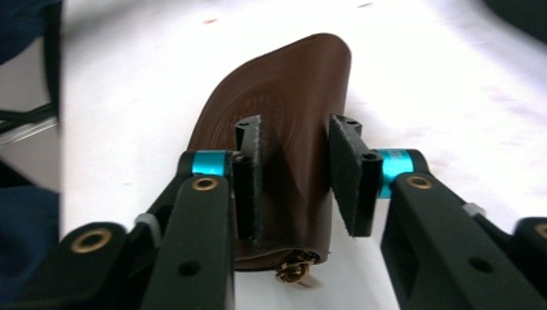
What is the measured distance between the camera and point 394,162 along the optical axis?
8.6 cm

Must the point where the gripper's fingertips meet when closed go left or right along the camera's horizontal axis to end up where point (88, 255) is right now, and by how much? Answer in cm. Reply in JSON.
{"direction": "left", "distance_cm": 4.6}

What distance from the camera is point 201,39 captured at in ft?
0.81

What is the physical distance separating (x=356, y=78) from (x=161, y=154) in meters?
0.14

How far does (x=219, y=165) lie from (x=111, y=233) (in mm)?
34

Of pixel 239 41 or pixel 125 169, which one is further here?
pixel 239 41

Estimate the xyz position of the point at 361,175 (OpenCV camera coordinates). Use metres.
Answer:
(0.026, 0.006, 0.083)

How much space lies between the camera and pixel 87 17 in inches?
12.57

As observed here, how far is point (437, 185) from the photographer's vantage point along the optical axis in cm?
7.5

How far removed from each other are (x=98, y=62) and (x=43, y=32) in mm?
140

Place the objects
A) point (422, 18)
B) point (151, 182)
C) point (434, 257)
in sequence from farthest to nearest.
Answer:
point (422, 18) > point (151, 182) > point (434, 257)

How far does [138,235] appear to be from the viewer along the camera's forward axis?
0.07m

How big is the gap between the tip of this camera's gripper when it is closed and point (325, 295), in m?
0.05

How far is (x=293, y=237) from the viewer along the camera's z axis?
0.09 m

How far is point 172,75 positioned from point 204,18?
7.5 centimetres

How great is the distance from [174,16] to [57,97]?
135 mm

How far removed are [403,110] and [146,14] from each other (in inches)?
10.82

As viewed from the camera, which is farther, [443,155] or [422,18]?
[422,18]

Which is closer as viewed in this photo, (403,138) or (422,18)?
(403,138)

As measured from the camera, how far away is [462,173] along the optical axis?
5.31 inches

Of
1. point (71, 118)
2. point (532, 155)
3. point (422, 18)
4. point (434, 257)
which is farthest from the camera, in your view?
point (71, 118)

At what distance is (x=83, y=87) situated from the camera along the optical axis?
0.25 m

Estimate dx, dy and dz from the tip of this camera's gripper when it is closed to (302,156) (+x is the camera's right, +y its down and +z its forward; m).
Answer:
(0.002, -0.008, -0.008)

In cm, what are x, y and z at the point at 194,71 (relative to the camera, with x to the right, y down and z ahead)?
(-6.2, -6.7, 22.3)

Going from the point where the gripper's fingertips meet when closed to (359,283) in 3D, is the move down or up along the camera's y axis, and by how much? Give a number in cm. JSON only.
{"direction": "down", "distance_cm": 4.7}

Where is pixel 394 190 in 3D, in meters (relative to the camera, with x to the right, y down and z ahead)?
(0.034, 0.010, 0.077)

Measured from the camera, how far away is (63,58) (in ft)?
0.93
